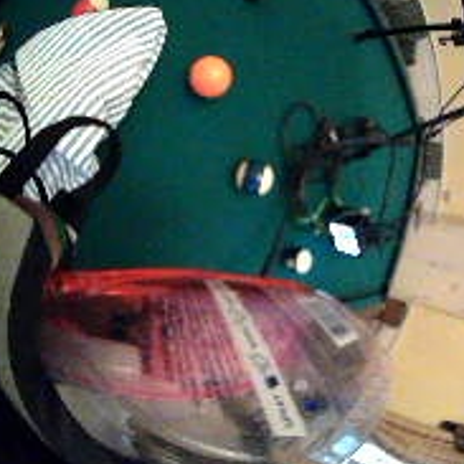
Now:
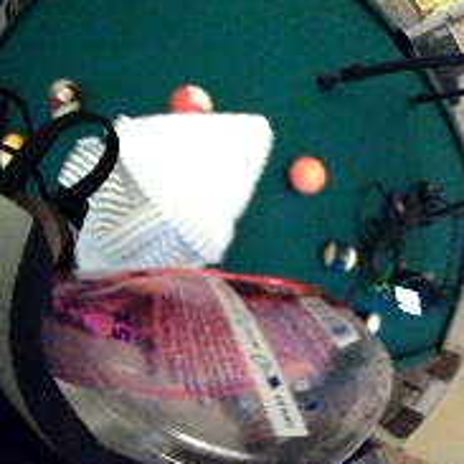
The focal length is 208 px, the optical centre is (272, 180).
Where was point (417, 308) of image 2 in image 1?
[355, 248]
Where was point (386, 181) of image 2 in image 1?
[317, 104]
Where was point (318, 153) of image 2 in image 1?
[230, 59]
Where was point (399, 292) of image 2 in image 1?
[333, 229]
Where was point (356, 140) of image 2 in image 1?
[281, 55]
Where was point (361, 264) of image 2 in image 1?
[283, 191]
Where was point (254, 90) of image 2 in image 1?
out of view
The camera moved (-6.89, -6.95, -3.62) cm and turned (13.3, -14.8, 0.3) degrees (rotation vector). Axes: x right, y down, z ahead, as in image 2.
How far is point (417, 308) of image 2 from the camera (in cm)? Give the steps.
Same point in image 1: (355, 248)
Lens distortion: too large to triangulate
Estimated depth: about 37.8 cm
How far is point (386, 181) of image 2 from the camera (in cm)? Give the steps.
Same point in image 1: (317, 104)
Lens distortion: too large to triangulate
Estimated depth: about 45.9 cm
